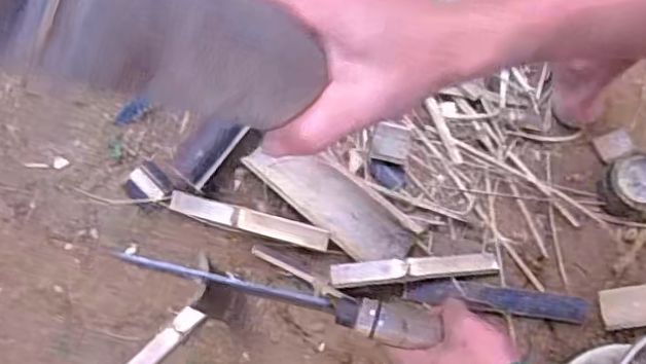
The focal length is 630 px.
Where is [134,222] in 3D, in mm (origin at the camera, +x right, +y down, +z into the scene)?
(-242, 52, 807)

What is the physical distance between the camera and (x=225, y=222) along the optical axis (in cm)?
79.3

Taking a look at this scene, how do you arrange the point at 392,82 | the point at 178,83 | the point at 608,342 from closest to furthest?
the point at 178,83, the point at 392,82, the point at 608,342

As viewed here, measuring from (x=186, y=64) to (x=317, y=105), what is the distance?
0.083 m

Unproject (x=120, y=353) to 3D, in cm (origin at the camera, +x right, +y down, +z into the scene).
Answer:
(-24.5, 20.7, 76.3)

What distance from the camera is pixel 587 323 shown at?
760 mm

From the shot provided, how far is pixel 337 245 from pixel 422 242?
0.106 m

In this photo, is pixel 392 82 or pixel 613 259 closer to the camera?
pixel 392 82

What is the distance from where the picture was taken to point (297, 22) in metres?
0.312

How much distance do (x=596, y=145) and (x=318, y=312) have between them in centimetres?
42.7

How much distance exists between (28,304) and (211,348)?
0.234m

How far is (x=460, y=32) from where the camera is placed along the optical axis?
33.1 centimetres

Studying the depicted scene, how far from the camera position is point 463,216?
805 mm

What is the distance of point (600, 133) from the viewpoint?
2.725ft

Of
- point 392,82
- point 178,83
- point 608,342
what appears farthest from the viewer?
point 608,342

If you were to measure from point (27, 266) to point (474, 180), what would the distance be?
57.7 centimetres

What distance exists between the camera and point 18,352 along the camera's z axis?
758 millimetres

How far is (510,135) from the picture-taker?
0.833m

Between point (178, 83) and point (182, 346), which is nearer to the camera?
point (178, 83)

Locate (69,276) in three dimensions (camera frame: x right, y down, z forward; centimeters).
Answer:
(-31.8, 11.8, 79.0)

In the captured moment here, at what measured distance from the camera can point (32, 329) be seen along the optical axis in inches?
30.20

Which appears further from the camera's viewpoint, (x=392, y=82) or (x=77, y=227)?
(x=77, y=227)

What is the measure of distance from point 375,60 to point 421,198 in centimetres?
51.0
